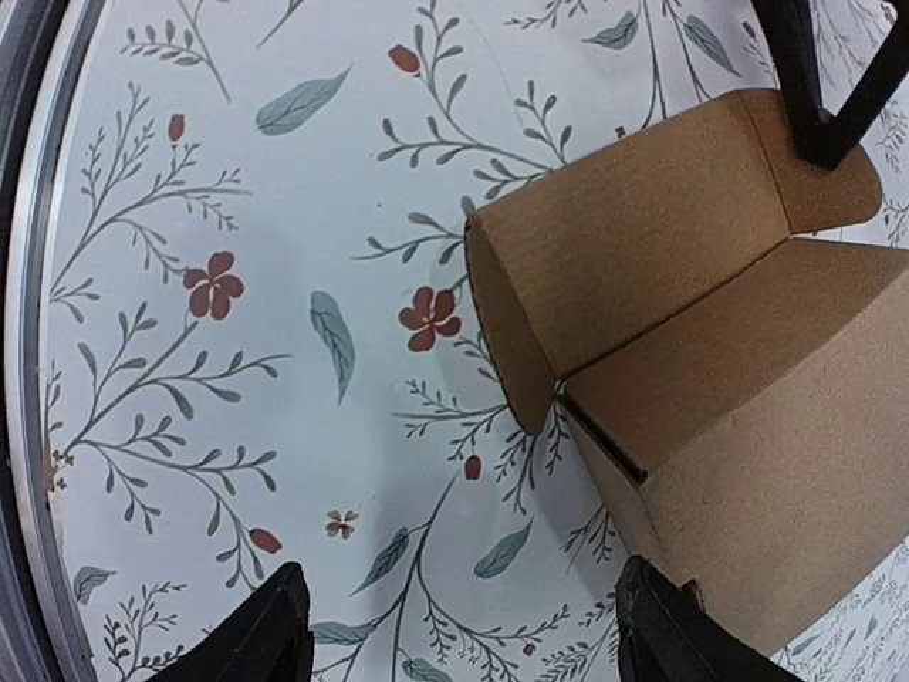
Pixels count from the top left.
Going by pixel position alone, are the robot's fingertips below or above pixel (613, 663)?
above
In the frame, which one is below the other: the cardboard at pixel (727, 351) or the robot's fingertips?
the robot's fingertips
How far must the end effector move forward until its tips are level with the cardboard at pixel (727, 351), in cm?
roughly 3.3 cm
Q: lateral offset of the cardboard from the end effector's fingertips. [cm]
right by 6.6 cm
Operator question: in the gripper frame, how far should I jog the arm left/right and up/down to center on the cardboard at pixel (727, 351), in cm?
right by 6.6 cm and up by 3.9 cm
